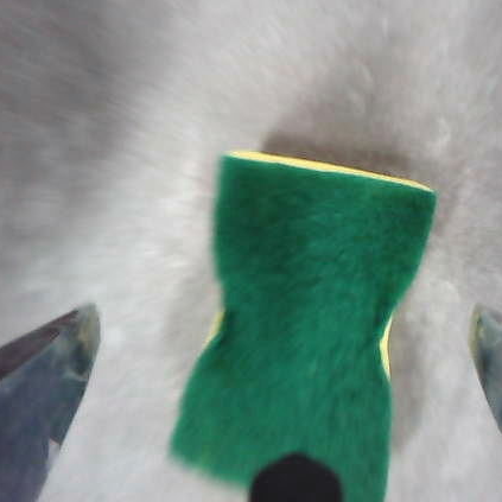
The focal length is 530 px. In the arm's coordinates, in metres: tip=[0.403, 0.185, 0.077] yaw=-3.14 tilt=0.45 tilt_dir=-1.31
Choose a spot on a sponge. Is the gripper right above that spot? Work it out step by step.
Sponge: at (321, 241)
Going straight down, the gripper lands at: (296, 307)
Error right in the picture ≈ 0.007 m
Error up in the picture ≈ 0.020 m
Picture right, in the arm's axes = (cos(yaw), sin(yaw)) = (cos(-3.14), sin(-3.14)) = (-1.000, -0.002)
Picture up, in the arm's axes = (-sin(yaw), cos(yaw)) = (0.002, -1.000)
Move = error right · picture right + error up · picture up = 0.007 · (-1.000, -0.002) + 0.020 · (0.002, -1.000) = (-0.007, -0.020) m
Goal = tip + move = (0.403, 0.185) + (-0.007, -0.020) = (0.396, 0.165) m
Length of the move = √((-0.007)² + (-0.020)²) = 0.021 m
Lined up (within 0.02 m)? 0.021 ≥ 0.02, so no
